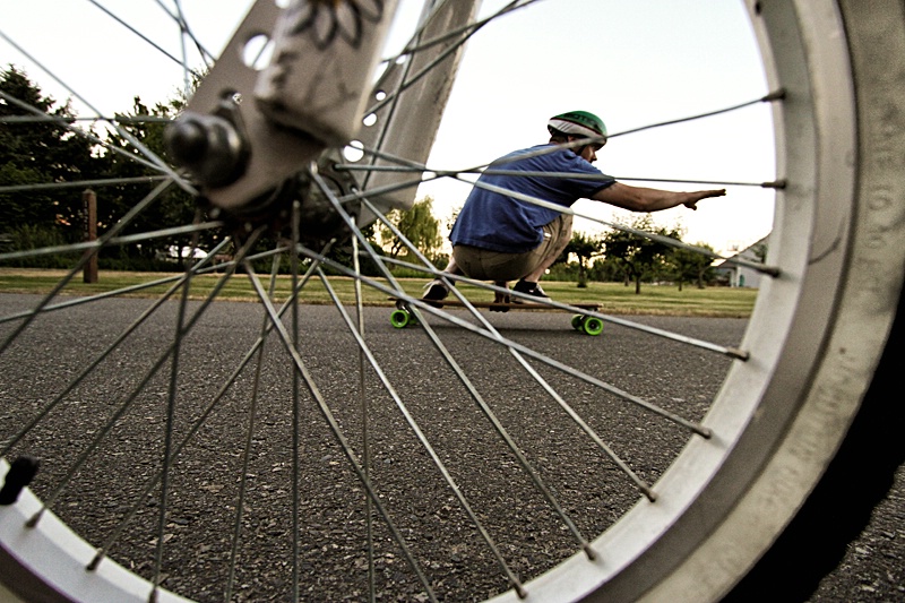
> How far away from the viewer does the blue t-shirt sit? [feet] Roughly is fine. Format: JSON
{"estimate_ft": 13}
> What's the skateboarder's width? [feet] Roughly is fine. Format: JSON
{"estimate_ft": 2}
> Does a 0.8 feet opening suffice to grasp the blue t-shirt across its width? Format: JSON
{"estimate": false}
